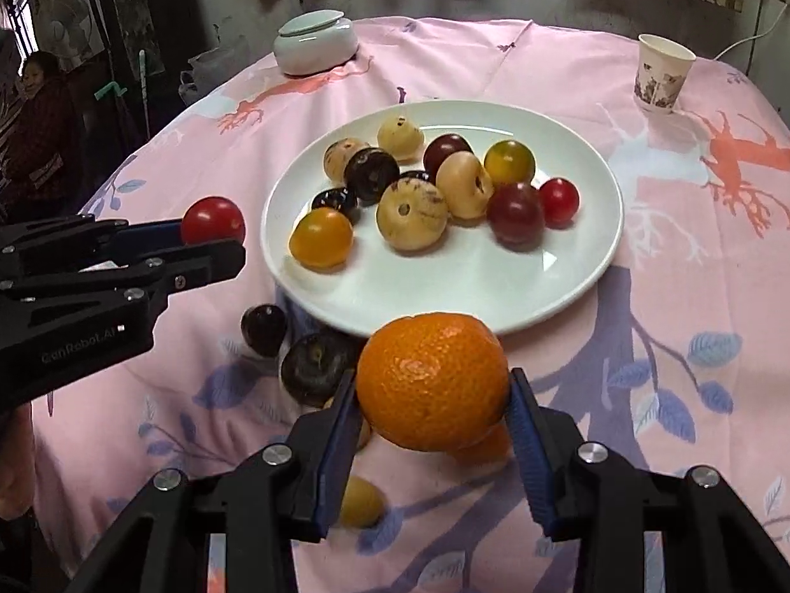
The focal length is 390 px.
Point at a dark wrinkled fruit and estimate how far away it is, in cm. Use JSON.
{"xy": [372, 170], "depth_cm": 27.5}
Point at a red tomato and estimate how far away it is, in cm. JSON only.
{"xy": [213, 219], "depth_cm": 15.6}
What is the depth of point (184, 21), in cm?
111.7
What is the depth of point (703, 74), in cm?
44.6
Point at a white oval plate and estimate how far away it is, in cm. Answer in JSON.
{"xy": [510, 291], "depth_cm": 23.5}
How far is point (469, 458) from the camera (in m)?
0.178
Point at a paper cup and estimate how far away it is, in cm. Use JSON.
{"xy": [666, 61], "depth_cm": 32.5}
